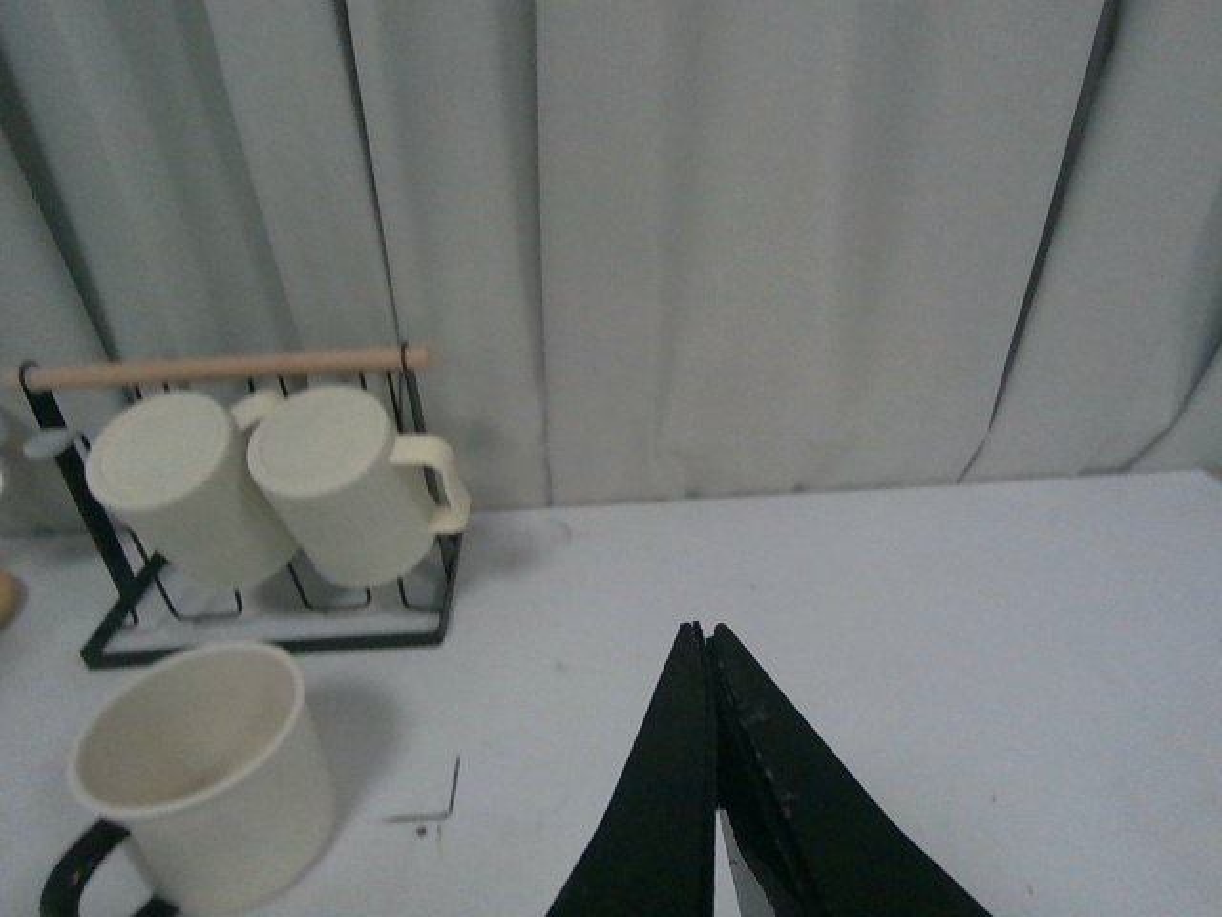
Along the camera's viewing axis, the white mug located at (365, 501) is 15.5 inches out.
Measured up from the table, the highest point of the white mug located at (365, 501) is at 6.5 inches.
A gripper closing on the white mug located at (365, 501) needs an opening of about 3.3 inches.
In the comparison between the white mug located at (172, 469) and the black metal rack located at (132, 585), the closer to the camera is the white mug.
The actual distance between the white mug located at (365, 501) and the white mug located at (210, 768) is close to 6.1 inches.
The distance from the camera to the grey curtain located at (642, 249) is 18.5 inches.
